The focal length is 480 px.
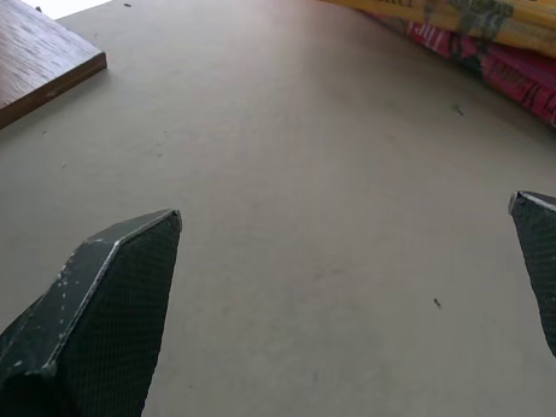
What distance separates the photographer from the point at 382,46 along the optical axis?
247 millimetres

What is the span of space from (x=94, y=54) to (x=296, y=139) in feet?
0.28

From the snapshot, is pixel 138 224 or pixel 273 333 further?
pixel 273 333

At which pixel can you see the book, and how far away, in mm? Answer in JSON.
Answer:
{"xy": [446, 6], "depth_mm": 219}

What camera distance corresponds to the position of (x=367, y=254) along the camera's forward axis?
16.0 cm

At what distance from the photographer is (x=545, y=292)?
0.09 metres

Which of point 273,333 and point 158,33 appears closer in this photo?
point 273,333

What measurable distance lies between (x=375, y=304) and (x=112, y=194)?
0.297 ft

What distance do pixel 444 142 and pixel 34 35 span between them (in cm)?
17.4

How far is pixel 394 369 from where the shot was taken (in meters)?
0.14

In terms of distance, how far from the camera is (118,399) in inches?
2.82

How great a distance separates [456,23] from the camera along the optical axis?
22.5 centimetres

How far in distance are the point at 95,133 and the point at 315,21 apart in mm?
135

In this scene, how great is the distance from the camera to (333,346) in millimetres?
138

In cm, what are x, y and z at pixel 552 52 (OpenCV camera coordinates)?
(13.9, -7.9, 22.9)

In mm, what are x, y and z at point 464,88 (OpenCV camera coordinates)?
(96, -62, 239)

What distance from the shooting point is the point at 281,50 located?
0.22 metres

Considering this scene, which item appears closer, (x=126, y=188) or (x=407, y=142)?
(x=126, y=188)
